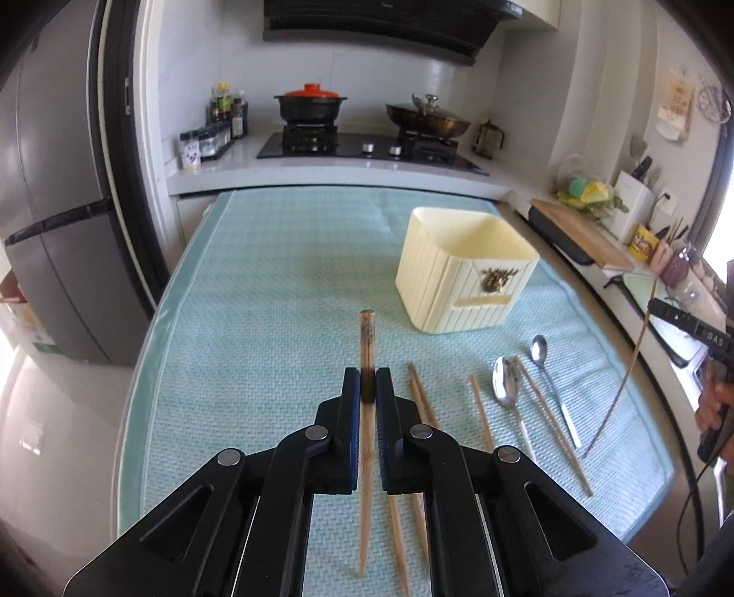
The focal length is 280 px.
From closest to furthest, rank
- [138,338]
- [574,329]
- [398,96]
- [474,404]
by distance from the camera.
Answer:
[474,404]
[574,329]
[138,338]
[398,96]

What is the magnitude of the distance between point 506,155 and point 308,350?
1207mm

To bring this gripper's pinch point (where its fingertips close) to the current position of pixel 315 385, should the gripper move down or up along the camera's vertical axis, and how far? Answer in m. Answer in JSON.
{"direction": "down", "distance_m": 0.054}

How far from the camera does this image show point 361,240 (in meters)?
0.52

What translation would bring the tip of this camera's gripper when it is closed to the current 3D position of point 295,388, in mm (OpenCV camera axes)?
(-74, 56, 161)

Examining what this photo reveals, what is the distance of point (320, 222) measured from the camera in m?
0.55

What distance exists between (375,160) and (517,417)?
0.73m

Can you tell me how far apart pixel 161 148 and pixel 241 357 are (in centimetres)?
61.3

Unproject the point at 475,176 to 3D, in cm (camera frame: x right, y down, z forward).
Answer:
(35.6, -40.8, 78.9)

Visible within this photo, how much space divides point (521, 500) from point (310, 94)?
0.97 meters

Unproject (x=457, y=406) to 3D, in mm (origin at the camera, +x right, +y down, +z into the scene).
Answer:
(105, 116, 294)

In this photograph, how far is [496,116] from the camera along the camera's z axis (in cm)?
100.9

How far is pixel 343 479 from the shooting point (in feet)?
0.21

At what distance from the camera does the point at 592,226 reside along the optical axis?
638mm

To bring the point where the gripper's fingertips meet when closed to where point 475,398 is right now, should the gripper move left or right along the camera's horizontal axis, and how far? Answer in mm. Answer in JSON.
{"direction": "right", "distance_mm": 129}

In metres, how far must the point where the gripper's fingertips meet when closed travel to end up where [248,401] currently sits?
0.20

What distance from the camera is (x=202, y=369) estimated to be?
0.29 m

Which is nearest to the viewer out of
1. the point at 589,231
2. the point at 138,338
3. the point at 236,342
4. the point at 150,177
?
the point at 236,342

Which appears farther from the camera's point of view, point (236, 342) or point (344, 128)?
point (344, 128)

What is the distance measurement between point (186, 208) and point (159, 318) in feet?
1.55

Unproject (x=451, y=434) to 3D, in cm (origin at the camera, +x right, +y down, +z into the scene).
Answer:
(9.3, 13.9, 27.1)

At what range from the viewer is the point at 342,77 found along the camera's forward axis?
0.89 m

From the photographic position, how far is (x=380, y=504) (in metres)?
0.21

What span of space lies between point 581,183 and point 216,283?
1.10 m

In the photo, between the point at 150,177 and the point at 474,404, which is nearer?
the point at 474,404

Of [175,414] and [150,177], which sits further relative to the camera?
[150,177]

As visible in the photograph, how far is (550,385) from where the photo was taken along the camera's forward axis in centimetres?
32.4
